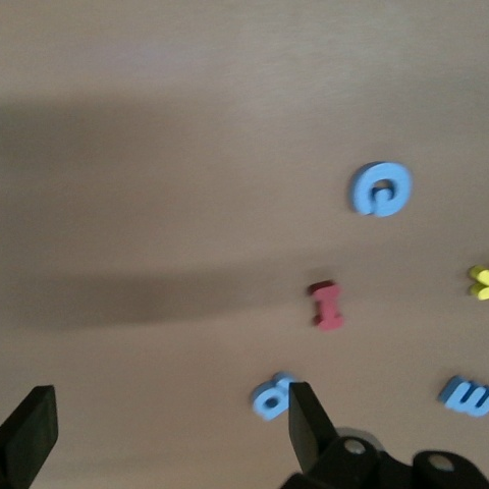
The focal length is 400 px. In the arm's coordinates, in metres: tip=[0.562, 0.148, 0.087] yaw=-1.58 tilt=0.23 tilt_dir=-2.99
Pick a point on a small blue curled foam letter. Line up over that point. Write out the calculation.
Small blue curled foam letter: at (384, 201)
Where the gripper would land: (175, 293)
Offset right in the picture ~ 0.124 m
Offset up in the picture ~ 0.057 m
Picture right, in the arm's axes = (cos(yaw), sin(yaw)) = (cos(-1.58), sin(-1.58)) = (-0.009, -1.000)
Picture up, in the arm's axes = (-sin(yaw), cos(yaw)) = (1.000, -0.009)
Move = offset right * picture right + offset up * picture up = 0.124 * (-0.009, -1.000) + 0.057 * (1.000, -0.009) = (0.056, -0.125) m
Target = tip + move = (0.562, 0.148) + (0.056, -0.125) = (0.618, 0.023) m
Length of the move = sqrt(0.056**2 + (-0.125)**2) = 0.137 m
Lined up before the move (within 0.02 m)? 0.137 >= 0.02, so no
